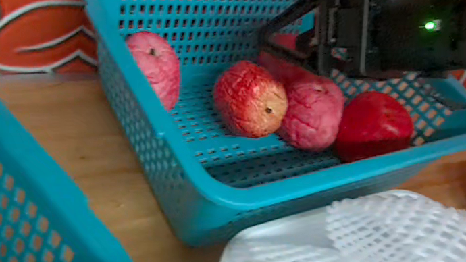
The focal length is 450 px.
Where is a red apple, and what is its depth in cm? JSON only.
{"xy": [248, 90], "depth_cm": 43.4}
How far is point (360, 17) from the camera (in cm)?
33.6
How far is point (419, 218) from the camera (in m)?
0.255
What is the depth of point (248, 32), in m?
0.530
